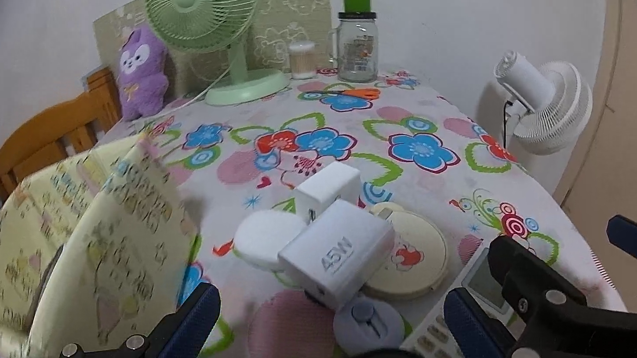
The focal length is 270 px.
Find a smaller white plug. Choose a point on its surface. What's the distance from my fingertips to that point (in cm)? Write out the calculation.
Where the fingertips would meet: pixel (329, 278), depth ≈ 13.1 cm
Smaller white plug: pixel (327, 191), depth ≈ 18.1 cm
Forward = object depth − fingertip depth = 18.1 − 13.1 = 5.0 cm
Right of the fingertips ≈ -0.1 cm
Down from the fingertips ≈ -4.6 cm
Total distance = √(forward² + right² + down²) = √(5.0² + (-0.1)² + (-4.6)²) = 6.8 cm
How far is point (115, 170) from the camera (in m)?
0.112
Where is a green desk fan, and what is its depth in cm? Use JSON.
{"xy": [209, 19], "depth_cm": 30.1}
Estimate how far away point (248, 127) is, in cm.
35.1
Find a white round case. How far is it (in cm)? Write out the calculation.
Location: (266, 237)
Opposite edges: (252, 264), (280, 210)
Apparent size = √((280 − 252)² + (264 − 210)²) = 61 px
Actual size ≈ 4.4 cm
Depth = focal length × actual size ÷ apparent size = 270 × 4.4 ÷ 61 = 19.5 cm
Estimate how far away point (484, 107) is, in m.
0.691
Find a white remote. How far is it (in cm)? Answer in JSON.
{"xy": [433, 345], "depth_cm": 11.7}
